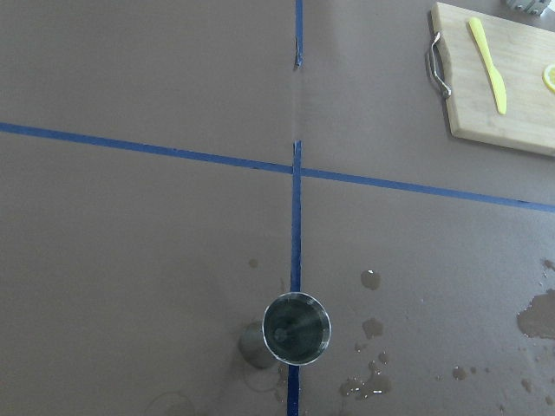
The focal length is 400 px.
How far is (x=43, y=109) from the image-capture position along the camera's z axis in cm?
41.4

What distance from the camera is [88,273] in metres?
0.362

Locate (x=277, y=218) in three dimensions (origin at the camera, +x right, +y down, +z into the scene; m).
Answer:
(0.000, 0.009, 0.426)

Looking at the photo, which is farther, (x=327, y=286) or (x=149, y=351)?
(x=327, y=286)

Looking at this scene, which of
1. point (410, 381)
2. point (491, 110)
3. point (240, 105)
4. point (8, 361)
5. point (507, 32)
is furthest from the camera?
point (507, 32)

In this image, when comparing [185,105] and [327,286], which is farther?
[185,105]

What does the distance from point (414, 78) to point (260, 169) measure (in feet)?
0.899

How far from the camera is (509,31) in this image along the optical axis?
24.72 inches

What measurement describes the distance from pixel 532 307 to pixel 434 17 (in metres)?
0.434

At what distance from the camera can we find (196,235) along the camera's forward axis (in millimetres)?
399

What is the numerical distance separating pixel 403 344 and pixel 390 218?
137 mm

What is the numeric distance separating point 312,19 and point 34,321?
19.33 inches

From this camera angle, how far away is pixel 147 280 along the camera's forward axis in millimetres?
371

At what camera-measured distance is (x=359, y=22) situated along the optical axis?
0.578 meters

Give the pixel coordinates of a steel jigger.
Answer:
[297,329]

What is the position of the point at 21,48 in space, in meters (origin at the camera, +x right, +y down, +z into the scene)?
(-0.279, -0.177, 0.436)

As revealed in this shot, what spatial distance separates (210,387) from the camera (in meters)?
0.347

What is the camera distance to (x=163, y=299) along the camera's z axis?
1.206 feet
